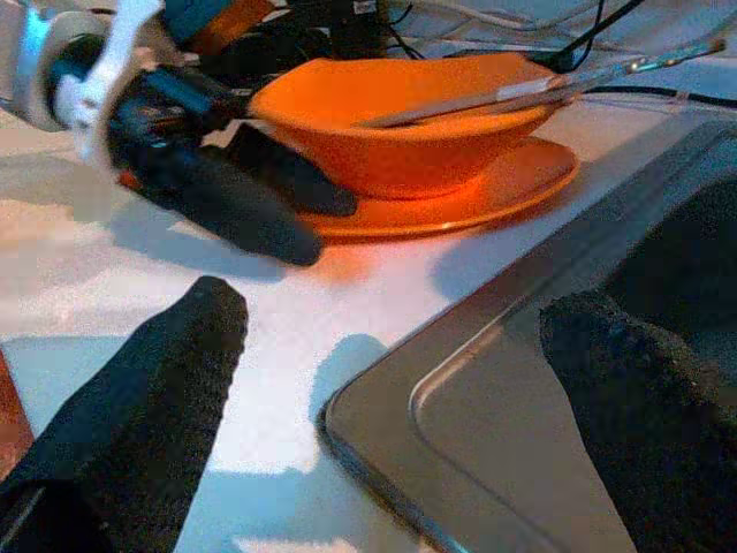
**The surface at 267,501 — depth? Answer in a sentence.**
The camera is separated from the surface at 267,501 by 133 millimetres.

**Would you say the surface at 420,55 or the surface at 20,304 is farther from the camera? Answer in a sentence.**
Of the surface at 420,55 and the surface at 20,304, the one with the larger depth is the surface at 420,55.

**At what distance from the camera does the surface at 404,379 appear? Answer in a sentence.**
From where the picture was taken, the surface at 404,379 is about 164 millimetres away.

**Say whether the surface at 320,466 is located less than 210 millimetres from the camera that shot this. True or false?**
True.

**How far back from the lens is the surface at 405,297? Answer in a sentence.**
From where the picture was taken, the surface at 405,297 is about 207 millimetres away.

